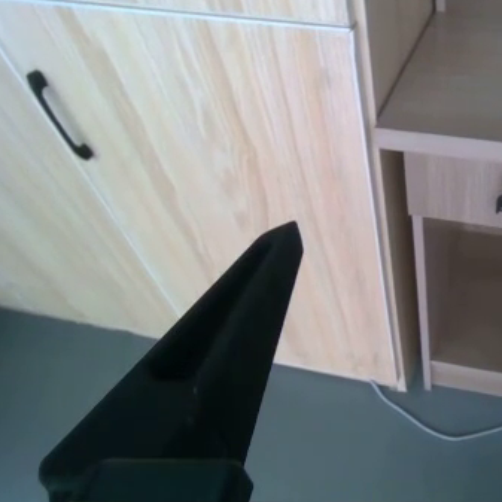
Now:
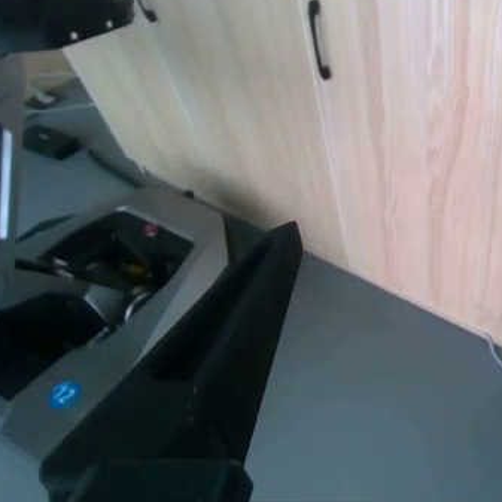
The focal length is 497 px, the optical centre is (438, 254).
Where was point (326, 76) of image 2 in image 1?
[87, 155]
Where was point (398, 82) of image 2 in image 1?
[173, 149]
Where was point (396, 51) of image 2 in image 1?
[158, 116]
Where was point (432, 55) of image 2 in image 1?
[200, 116]
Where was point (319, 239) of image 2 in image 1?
[154, 323]
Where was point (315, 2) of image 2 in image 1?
[36, 74]
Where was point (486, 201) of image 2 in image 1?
[316, 255]
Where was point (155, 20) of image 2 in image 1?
out of view
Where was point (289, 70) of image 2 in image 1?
[40, 153]
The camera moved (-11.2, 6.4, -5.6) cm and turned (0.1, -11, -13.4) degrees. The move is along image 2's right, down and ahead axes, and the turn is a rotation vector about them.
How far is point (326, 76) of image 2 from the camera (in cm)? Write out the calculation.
In image 1: (87, 155)
Lens distortion: small
Corrected for the turn = (87, 155) rotated by (-0.1, 11, 13.4) degrees = (241, 105)
Disparity in x = 241 - 326 = -85 px
Pixels from centre = 241 - 438 = -197 px
Depth = (focal length · move right - pixels from centre · move ahead) / disparity = (497 · (-11.2) - (-197) · (-5.6)) / (-85) = (-5566.4 - 1103.2) / (-85) = -6669.6 / (-85) = 78.5 cm
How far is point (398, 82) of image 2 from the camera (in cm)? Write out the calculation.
In image 1: (173, 149)
Lens distortion: small
Corrected for the turn = (173, 149) rotated by (-0.1, 11, 13.4) degrees = (313, 114)
Disparity in x = 313 - 398 = -85 px
Pixels from centre = 313 - 438 = -125 px
Depth = (focal length · move right - pixels from centre · move ahead) / disparity = (497 · (-11.2) - (-125) · (-5.6)) / (-85) = (-5566.4 - 700) / (-85) = -6266.4 / (-85) = 73.7 cm
